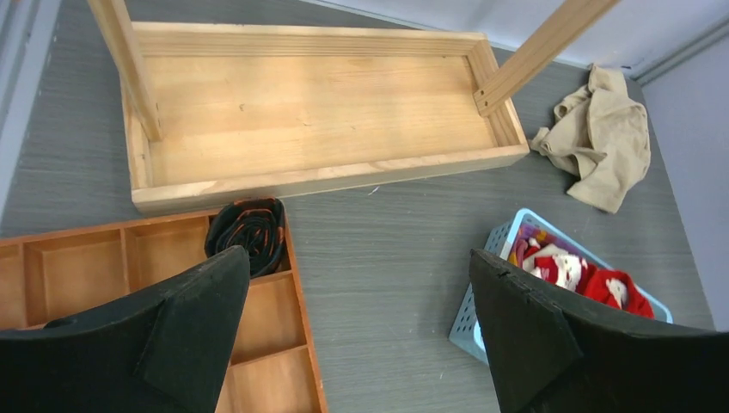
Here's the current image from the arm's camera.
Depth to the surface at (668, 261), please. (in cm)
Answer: about 70.6 centimeters
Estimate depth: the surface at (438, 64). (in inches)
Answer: about 26.0 inches
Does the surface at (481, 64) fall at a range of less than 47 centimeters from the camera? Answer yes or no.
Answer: no
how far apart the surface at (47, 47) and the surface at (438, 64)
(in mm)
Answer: about 569 millimeters
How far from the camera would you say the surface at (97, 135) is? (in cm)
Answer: about 45.1 centimeters
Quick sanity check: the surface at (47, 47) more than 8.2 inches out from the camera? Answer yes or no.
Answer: yes
